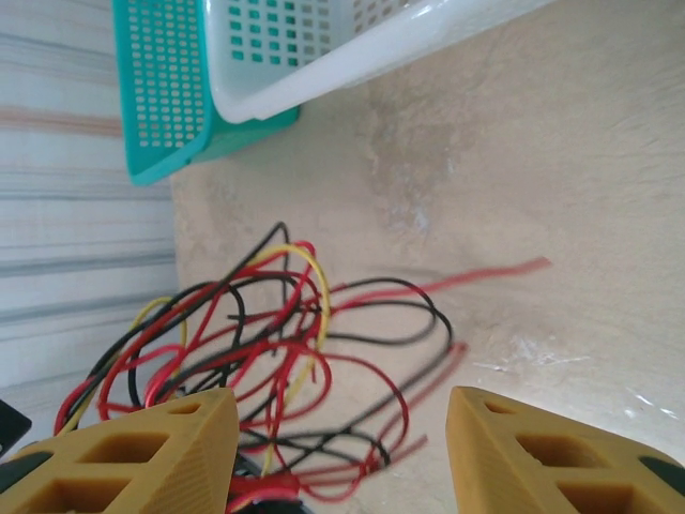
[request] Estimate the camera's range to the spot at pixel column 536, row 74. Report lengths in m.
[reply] approximately 0.229 m
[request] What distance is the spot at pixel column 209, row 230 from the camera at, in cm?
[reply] approximately 59.8 cm
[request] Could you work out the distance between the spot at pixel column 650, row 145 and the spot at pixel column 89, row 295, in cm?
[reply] approximately 76.5 cm
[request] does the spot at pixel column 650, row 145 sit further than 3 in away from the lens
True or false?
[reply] true
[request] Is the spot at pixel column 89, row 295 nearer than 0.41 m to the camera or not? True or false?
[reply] false
